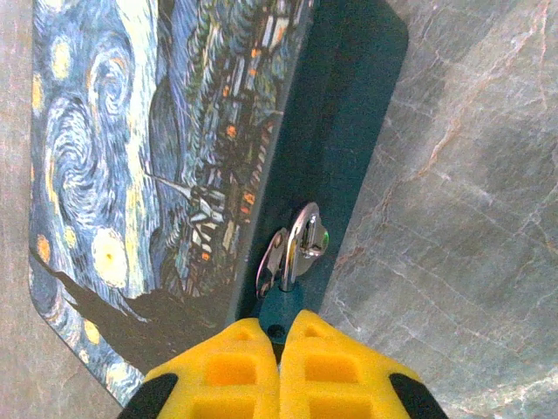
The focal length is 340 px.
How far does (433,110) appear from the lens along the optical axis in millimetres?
127

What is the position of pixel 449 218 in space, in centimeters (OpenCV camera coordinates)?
(6.3, 0.5, 12.8)

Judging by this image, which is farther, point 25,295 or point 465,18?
point 25,295

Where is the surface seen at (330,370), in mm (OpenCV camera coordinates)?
(10, 35, 72)

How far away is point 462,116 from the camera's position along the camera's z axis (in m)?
0.122

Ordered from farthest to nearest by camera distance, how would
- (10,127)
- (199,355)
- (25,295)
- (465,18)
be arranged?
(25,295), (10,127), (465,18), (199,355)

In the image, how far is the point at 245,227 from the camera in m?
0.087

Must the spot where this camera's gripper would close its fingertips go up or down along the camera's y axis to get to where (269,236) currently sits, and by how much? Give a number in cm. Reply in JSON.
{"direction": "up", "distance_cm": 2.7}

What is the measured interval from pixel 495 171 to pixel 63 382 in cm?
42.9

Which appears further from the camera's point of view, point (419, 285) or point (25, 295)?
point (25, 295)

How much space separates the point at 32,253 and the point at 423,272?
181 millimetres

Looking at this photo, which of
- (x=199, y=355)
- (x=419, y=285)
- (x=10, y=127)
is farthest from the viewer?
(x=10, y=127)

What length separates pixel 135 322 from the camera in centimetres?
12.2

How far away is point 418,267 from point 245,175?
8.9 centimetres

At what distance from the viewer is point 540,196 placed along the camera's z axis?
0.368ft

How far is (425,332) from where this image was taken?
13.9 cm

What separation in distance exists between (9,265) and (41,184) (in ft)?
1.103

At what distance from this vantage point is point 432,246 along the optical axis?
0.133 meters

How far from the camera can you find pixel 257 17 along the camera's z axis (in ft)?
0.256

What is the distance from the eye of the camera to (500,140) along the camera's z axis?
0.116m

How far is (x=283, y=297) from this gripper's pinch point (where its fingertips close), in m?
0.010

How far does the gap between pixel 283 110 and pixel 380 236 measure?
86 millimetres

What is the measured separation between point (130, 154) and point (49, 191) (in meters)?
0.064

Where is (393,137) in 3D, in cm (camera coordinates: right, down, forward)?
(4.4, -2.8, 13.6)

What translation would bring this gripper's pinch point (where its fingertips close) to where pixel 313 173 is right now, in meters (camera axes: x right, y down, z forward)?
(0.009, -0.045, 0.006)

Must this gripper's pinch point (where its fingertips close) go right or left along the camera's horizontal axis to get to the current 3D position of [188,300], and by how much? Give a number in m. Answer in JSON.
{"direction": "left", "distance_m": 0.029}

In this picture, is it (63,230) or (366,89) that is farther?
(63,230)
